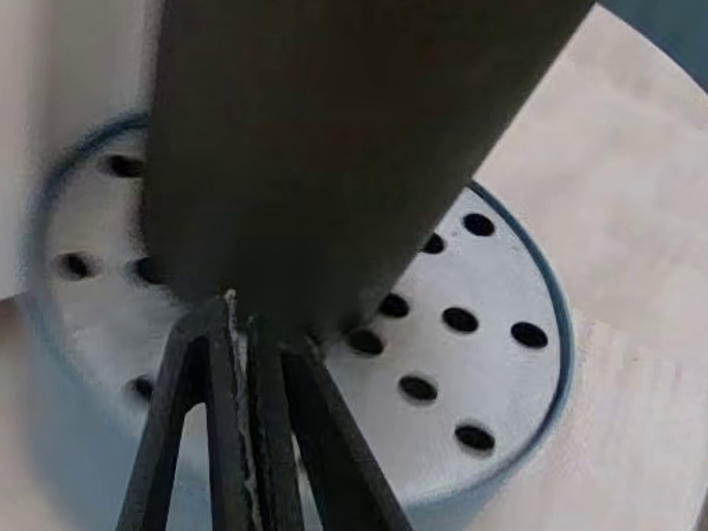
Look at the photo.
Input: Now determine: the cup near [344, 64] or the tray near [483, 345], which is farther from the camera?
Output: The more distant is the tray.
Input: is the spot at pixel [102, 407] behind the spot at pixel [419, 273] depth-wise
(Y/N)
Output: N
Input: Which one is less deep in the scene, the spot at pixel [576, 71] or the spot at pixel [284, 123]?
Output: The spot at pixel [284, 123], by the look of it.
Input: For this image, determine the depth of the spot at pixel [383, 157].
Output: About 14.6 centimetres from the camera.
Input: Judging from the image, how far is the cup near [344, 64] from the spot at pixel [37, 456]?
Output: 12.7 centimetres
Input: Please tell me the depth of the spot at pixel [37, 456] as seen from the camera.
Output: Estimated at 20.6 centimetres.
Input: In this picture, how far from the camera is the spot at pixel [43, 421]?
Output: About 19.4 centimetres from the camera.
